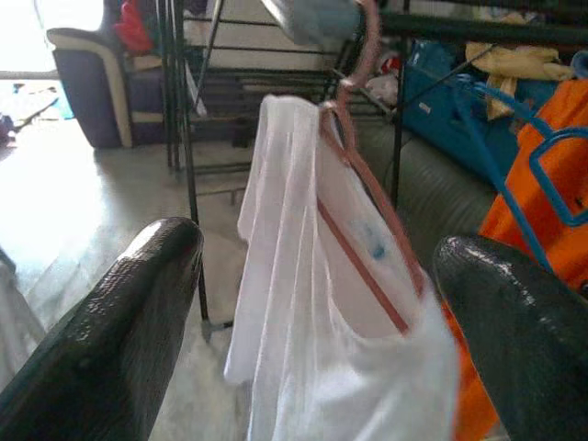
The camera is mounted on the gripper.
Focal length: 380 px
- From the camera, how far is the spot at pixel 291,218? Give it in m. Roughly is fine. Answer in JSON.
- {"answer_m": 0.35}
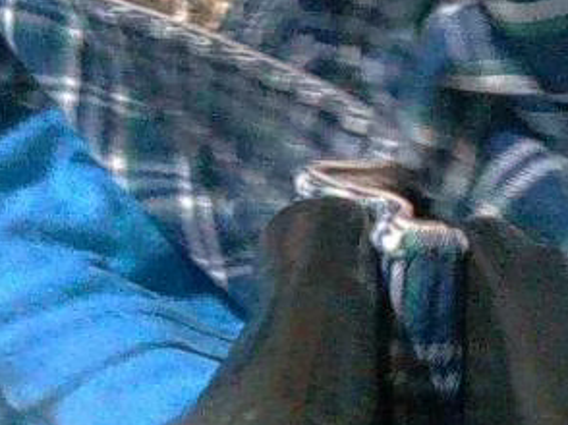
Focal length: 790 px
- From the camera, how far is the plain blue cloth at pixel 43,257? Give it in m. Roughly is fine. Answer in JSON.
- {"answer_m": 0.16}
